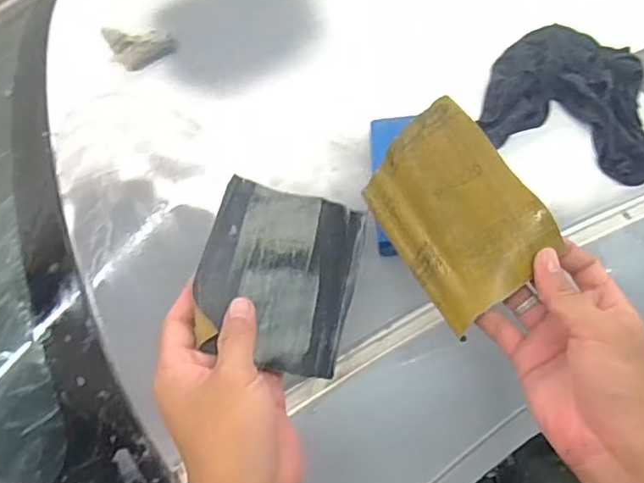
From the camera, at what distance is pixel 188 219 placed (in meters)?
0.553

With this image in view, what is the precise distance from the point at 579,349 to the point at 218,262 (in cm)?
23.7

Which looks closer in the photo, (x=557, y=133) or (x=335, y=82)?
(x=557, y=133)

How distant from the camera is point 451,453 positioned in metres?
0.453

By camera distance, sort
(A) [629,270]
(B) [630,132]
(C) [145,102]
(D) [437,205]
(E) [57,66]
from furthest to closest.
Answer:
(E) [57,66] → (C) [145,102] → (B) [630,132] → (A) [629,270] → (D) [437,205]

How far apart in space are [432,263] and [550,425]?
120mm

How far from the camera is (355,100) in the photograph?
0.611m

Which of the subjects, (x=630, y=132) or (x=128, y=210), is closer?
(x=630, y=132)

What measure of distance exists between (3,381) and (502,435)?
426 millimetres

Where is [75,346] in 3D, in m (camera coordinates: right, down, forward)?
(-0.214, 0.091, 0.539)

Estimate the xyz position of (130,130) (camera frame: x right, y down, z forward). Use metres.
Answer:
(-0.208, -0.122, 0.660)

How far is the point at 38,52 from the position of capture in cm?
85.8

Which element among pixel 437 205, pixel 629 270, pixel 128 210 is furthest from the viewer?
pixel 128 210

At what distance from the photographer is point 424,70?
0.624 m

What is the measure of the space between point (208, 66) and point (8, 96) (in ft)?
0.994

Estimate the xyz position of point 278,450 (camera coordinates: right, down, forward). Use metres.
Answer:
(-0.023, 0.117, 0.339)

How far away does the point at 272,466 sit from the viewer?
0.332 meters

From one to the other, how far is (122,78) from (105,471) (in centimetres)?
46.4

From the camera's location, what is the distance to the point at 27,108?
775 mm

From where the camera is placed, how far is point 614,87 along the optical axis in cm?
53.4

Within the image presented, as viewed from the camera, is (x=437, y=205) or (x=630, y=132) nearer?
(x=437, y=205)

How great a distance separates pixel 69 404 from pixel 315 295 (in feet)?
0.810

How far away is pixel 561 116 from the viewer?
545 millimetres
